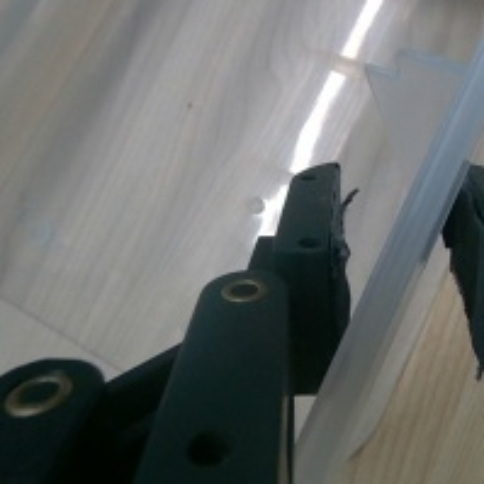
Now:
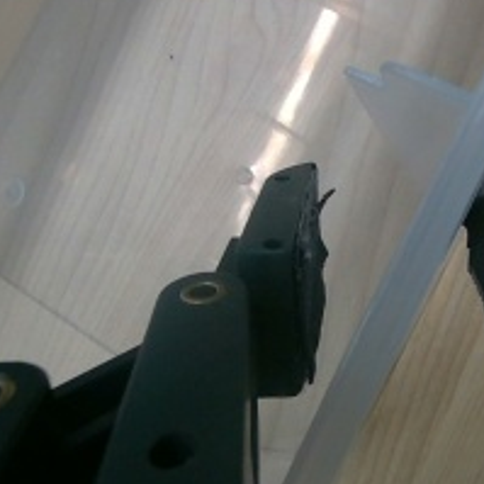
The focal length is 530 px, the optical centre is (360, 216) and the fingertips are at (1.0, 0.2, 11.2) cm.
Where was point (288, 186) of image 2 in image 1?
[315, 185]
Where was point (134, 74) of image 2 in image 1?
[158, 120]
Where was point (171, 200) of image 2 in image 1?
[191, 229]
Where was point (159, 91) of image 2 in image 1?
[181, 133]
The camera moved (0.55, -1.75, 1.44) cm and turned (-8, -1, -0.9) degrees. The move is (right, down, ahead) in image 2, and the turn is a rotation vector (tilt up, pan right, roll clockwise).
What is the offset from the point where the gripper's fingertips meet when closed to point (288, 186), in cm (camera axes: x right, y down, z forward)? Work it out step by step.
Match in image 1: (315, 185)
Lens distortion: small
With the camera's turn undone = (315, 185) rotated by (8, 1, 0.9) degrees = (325, 109)
Shift in y = 109 - 186 = -77 px
Pixels from centre = 109 - 216 = -107 px
Depth = (focal length · move down - pixels from centre · move ahead) / shift = (530 · (-1.75) - (-107) · 1.44) / (-77) = (-927.5 - (-154.08)) / (-77) = -773.42 / (-77) = 10.0 cm
Right of the camera = (x - centre x) · depth / focal length = (288 - 360) · 10.0 / 530 = -1.4 cm
Down from the camera = (y - centre y) · depth / focal length = (186 - 216) · 10.0 / 530 = -0.6 cm
Offset = (right, down, depth) - fingertips = (-1.4, -0.6, 10.0) - (1.0, 0.2, 11.2) = (-2.4, -0.8, -1.2) cm
Would the fingertips close on that exact spot? maybe
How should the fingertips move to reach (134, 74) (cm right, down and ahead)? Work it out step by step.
Match in image 1: (158, 120)
Lens distortion: small
With the camera's turn undone = (158, 120) rotated by (8, 1, 0.9) degrees = (164, 39)
Shift in y = 39 - 74 = -35 px
Pixels from centre = 39 - 216 = -177 px
Depth = (focal length · move down - pixels from centre · move ahead) / shift = (530 · (-1.75) - (-177) · 1.44) / (-35) = (-927.5 - (-254.88)) / (-35) = -672.62 / (-35) = 19.2 cm
Right of the camera = (x - centre x) · depth / focal length = (134 - 360) · 19.2 / 530 = -8.2 cm
Down from the camera = (y - centre y) · depth / focal length = (74 - 216) · 19.2 / 530 = -5.1 cm
Offset = (right, down, depth) - fingertips = (-8.2, -5.1, 19.2) - (1.0, 0.2, 11.2) = (-9.2, -5.3, 8.0) cm
Would the fingertips close on that exact spot? no
